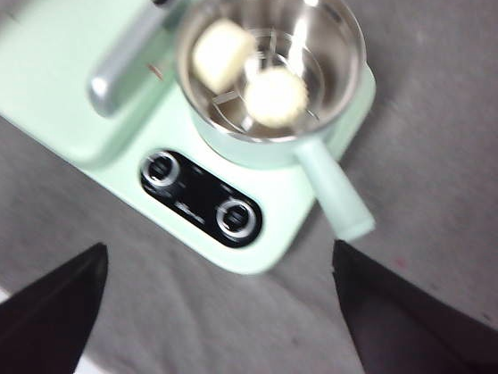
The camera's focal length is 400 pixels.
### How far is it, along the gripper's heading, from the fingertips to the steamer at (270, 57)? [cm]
Something like 28.7 centimeters.

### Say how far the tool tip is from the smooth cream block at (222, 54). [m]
About 0.256 meters from the smooth cream block at (222, 54).

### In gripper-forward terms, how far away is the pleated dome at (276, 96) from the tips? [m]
Approximately 0.233 meters.

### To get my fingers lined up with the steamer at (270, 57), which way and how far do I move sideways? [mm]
It's 48 millimeters to the right.

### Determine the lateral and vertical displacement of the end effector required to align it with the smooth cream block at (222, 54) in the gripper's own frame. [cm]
The in-plane displacement from the gripper axis to the smooth cream block at (222, 54) amounts to 0.2 centimeters to the right and 3.1 centimeters up.

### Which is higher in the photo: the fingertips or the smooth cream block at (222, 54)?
The smooth cream block at (222, 54) is higher in the photo.

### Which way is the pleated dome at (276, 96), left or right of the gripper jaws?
Hmm, right.

